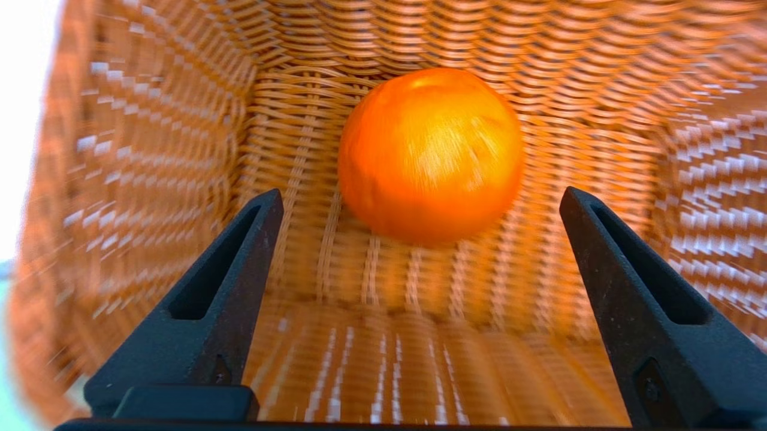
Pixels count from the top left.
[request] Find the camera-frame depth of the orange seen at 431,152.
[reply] It's 15 cm away.
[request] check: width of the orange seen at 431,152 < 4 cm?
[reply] No.
